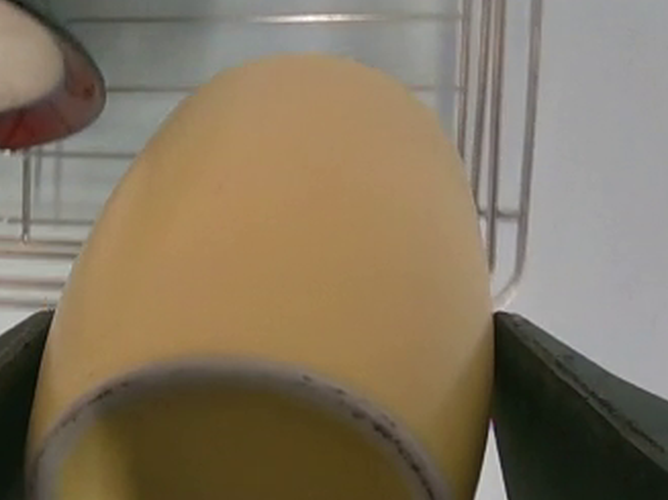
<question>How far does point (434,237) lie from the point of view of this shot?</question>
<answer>0.120 m.</answer>
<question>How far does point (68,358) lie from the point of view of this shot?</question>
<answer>0.100 m.</answer>
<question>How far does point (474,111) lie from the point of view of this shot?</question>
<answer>0.349 m.</answer>
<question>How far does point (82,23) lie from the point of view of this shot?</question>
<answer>0.364 m.</answer>
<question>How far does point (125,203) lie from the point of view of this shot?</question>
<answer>0.117 m.</answer>
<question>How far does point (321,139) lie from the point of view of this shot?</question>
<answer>0.122 m.</answer>
